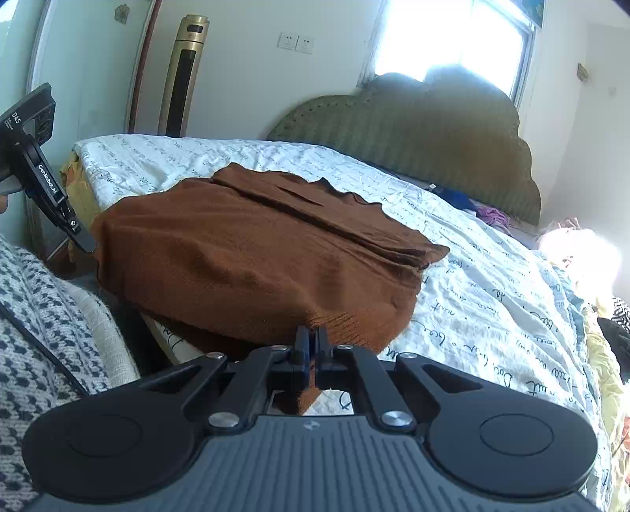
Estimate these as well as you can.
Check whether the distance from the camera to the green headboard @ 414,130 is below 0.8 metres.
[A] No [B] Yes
A

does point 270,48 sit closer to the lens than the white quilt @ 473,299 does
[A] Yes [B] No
B

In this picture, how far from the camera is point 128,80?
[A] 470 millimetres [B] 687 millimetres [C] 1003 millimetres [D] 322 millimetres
C

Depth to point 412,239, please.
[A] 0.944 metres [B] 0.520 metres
B

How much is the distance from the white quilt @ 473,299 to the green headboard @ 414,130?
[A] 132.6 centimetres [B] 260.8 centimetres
A

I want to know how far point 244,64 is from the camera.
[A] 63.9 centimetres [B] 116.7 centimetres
B

